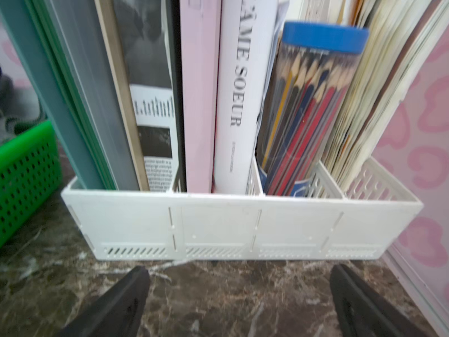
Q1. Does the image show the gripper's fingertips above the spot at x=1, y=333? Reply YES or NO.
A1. YES.

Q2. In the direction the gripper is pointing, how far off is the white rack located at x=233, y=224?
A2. 7.8 centimeters from the fingertips.

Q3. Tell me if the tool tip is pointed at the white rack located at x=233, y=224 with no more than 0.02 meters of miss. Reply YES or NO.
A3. NO

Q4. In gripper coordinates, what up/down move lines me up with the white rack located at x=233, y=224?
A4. Move 3.8 centimeters down.

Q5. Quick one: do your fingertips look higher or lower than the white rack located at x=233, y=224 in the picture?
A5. In the picture, the fingertips appear lower than the white rack located at x=233, y=224.

